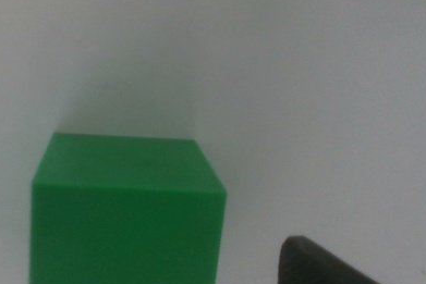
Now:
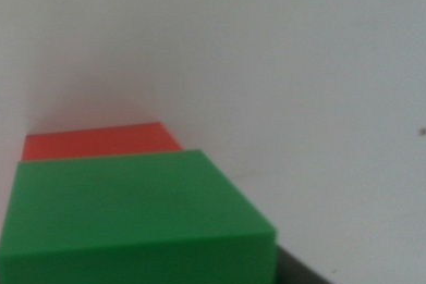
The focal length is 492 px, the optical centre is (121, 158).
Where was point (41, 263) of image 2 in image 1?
moved
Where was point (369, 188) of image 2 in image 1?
out of view
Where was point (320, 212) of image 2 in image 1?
out of view
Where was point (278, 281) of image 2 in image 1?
on the gripper
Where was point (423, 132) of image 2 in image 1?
out of view
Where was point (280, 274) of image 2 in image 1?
on the gripper
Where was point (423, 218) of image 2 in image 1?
out of view
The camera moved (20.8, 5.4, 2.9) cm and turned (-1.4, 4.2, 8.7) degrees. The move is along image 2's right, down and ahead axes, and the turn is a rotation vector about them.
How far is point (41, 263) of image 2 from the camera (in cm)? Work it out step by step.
In image 1: it moved, so can't triangulate
Estimated depth ≈ 9.5 cm
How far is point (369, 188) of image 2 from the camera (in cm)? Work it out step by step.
In image 1: out of view, so can't triangulate
Estimated depth ≈ 19.7 cm
